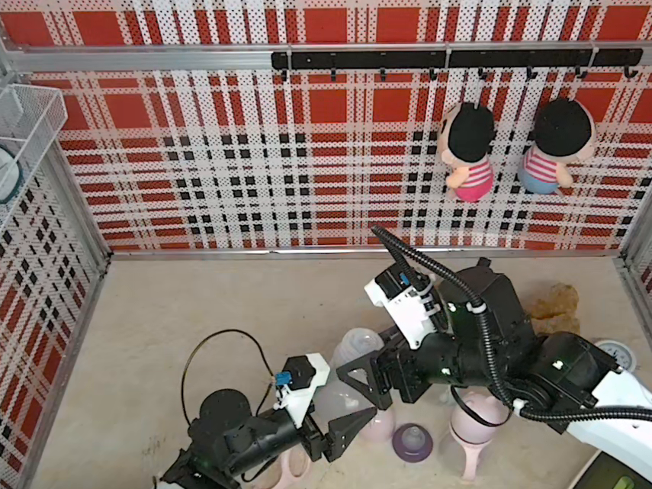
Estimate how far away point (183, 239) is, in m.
1.273
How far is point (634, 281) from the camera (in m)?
1.255
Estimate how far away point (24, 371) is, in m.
0.993
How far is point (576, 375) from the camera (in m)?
0.499
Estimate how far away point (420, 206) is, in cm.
121.9
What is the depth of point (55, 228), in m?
1.111
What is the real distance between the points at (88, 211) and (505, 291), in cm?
96.7
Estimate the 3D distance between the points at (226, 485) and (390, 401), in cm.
22.2
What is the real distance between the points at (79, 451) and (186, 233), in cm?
52.3
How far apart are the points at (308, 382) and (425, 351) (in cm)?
14.4
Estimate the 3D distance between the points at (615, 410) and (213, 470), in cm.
43.9
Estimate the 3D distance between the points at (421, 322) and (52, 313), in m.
0.804
